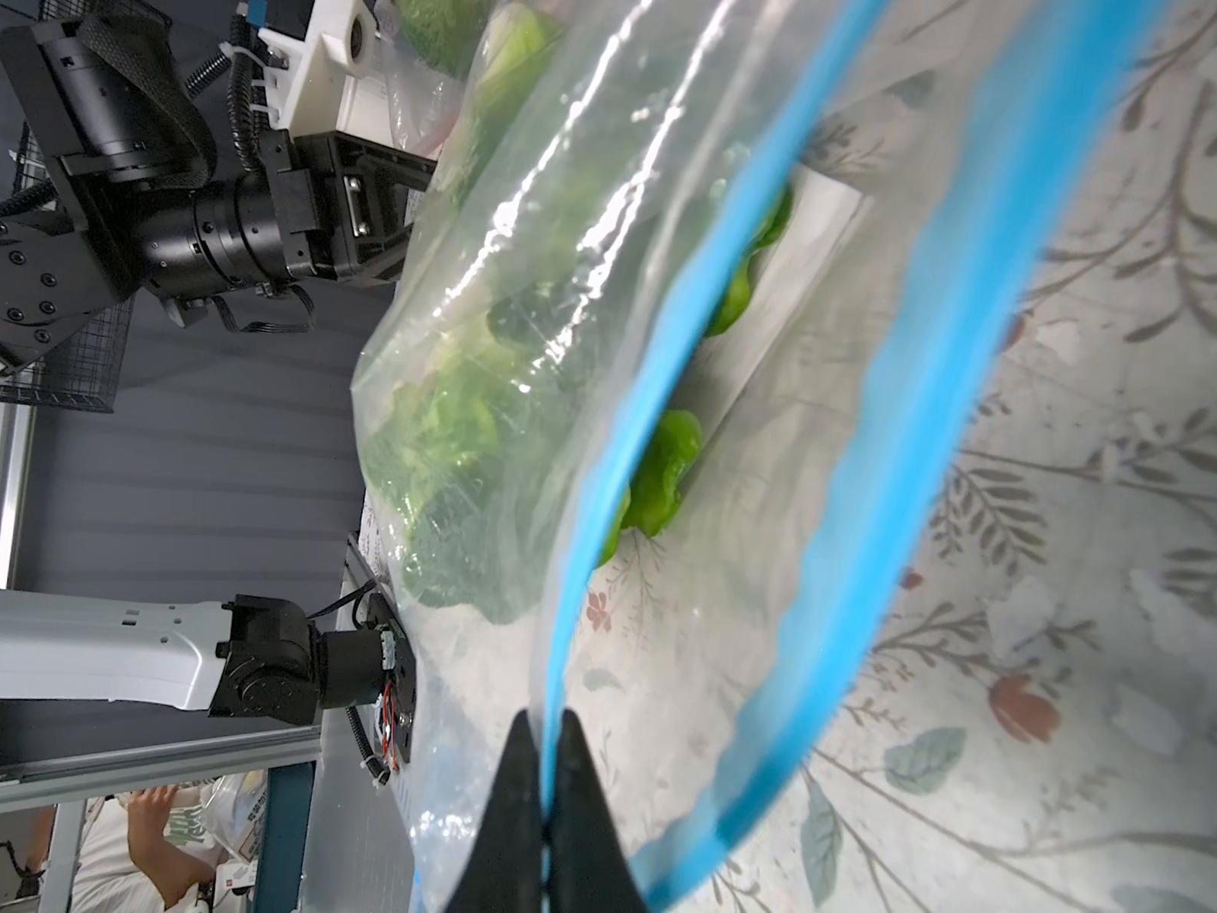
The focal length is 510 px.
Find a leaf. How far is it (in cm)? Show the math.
Pixel: (922, 762)
Edges: (888, 781), (963, 746)
Apparent span = sqrt((963 - 888)^2 + (781 - 746)^2) = 83 px
Real span ≈ 2.0 cm
Distance from the camera = focal length * real span / apparent span = 510 * 2.0 / 83 = 12.3 cm
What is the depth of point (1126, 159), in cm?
10.9
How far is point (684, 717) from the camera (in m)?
0.191
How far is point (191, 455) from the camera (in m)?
0.638
